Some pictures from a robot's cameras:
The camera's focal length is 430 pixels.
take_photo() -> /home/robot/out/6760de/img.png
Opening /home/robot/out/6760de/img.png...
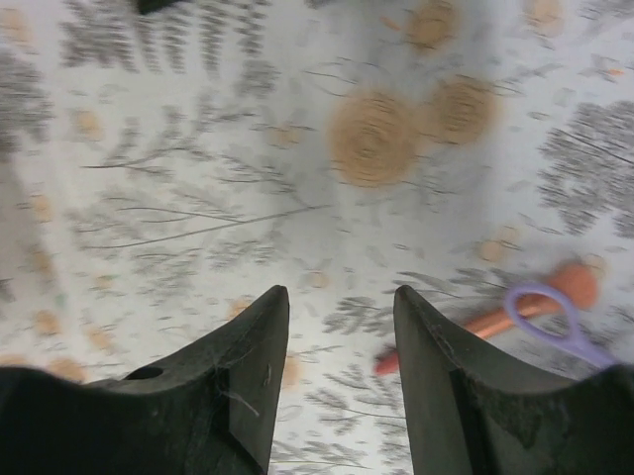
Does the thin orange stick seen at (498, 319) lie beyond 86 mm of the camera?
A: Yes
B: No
A: Yes

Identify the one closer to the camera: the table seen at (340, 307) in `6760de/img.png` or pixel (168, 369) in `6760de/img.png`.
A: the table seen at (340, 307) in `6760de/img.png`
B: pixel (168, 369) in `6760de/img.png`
B: pixel (168, 369) in `6760de/img.png`

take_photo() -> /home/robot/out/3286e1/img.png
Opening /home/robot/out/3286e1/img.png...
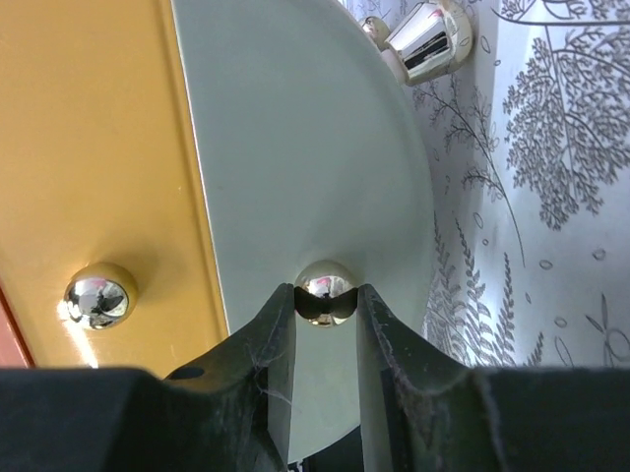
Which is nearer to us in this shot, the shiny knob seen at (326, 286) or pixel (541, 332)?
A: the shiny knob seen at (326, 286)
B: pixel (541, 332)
B: pixel (541, 332)

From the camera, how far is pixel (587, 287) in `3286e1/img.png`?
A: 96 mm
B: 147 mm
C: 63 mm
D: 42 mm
A: 96 mm

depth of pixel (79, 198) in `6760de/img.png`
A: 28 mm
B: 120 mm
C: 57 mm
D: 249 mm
D: 249 mm

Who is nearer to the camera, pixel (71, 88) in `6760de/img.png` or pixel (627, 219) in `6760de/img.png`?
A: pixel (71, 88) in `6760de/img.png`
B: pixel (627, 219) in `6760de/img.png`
B: pixel (627, 219) in `6760de/img.png`

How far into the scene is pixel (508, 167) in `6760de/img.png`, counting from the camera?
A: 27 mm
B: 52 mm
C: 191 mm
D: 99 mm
C: 191 mm

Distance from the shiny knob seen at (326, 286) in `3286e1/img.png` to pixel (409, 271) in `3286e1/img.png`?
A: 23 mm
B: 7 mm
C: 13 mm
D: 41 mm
D: 41 mm

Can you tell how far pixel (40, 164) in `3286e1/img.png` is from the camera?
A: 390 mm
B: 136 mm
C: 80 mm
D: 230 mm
B: 136 mm

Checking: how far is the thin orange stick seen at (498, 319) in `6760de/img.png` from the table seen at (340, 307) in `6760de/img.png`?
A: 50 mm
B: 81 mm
B: 81 mm

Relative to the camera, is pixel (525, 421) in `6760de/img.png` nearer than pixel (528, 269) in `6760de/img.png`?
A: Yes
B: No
A: Yes

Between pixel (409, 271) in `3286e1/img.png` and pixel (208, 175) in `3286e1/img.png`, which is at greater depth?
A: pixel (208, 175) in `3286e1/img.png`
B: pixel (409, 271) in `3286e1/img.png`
B: pixel (409, 271) in `3286e1/img.png`

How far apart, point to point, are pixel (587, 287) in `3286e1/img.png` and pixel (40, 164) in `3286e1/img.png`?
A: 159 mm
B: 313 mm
A: 159 mm

